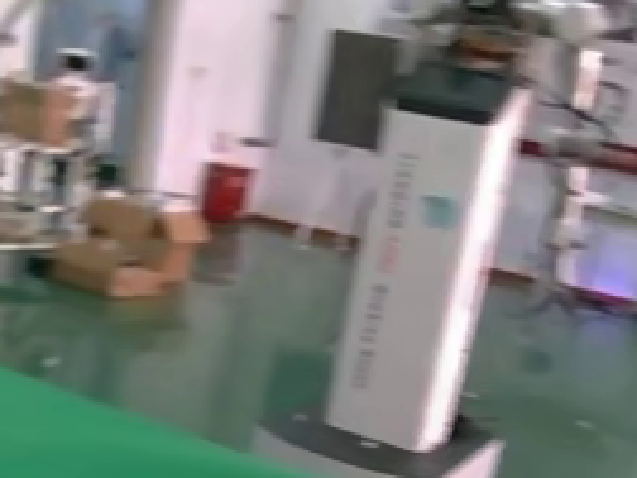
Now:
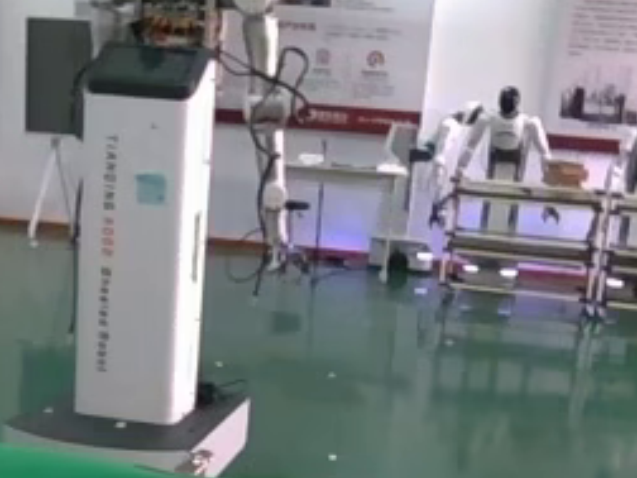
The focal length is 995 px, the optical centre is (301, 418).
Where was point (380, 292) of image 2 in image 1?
out of view
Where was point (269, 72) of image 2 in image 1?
[580, 105]
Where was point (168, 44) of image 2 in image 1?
[479, 67]
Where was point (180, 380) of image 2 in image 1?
[437, 409]
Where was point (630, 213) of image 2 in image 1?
out of view
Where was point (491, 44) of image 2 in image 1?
out of view
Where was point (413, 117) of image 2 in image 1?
out of view
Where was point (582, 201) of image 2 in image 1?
out of view
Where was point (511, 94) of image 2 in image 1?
out of view
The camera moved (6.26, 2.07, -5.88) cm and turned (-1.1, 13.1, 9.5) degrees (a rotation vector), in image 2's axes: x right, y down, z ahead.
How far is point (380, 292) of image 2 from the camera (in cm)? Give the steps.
In image 1: out of view, so can't triangulate
Depth by eye ≈ 600.1 cm
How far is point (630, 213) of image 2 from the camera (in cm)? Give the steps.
In image 1: out of view, so can't triangulate
Depth by eye ≈ 585.4 cm
